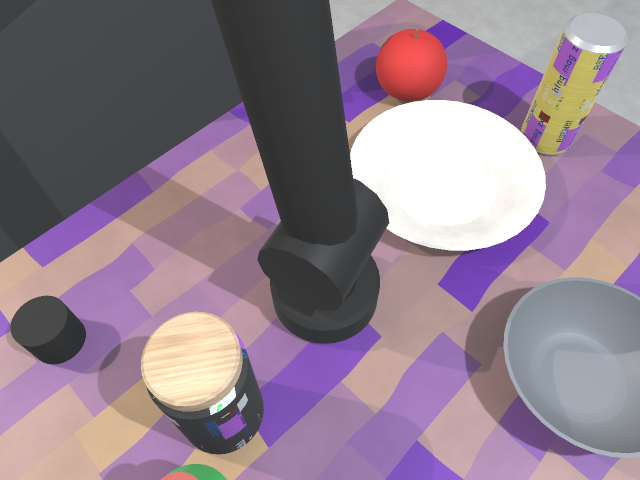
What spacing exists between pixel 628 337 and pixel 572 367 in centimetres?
5.1

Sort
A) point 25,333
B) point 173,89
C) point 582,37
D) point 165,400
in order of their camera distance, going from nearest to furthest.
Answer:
point 165,400 < point 25,333 < point 582,37 < point 173,89

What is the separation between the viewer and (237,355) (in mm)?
320

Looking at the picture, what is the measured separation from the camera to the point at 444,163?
0.554 meters

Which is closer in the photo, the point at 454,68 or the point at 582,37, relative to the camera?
the point at 582,37

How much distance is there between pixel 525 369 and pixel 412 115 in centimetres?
28.1

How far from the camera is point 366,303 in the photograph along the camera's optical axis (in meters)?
0.435

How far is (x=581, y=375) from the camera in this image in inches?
17.05

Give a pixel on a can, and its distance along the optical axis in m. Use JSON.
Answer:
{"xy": [573, 81], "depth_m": 0.482}

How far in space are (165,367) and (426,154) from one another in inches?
14.02

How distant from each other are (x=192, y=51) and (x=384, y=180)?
0.558m

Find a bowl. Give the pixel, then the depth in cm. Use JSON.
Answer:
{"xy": [579, 362], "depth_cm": 43.9}

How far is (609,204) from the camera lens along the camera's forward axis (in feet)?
1.736

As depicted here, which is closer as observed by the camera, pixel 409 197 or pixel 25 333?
pixel 25 333

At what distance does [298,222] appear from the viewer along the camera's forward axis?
0.346 meters

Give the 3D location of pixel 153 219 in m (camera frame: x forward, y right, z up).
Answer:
(0.525, -0.161, 0.020)

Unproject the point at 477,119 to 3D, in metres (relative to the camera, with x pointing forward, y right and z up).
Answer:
(0.567, 0.165, 0.126)

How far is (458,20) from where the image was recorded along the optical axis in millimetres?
1943

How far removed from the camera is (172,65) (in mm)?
926
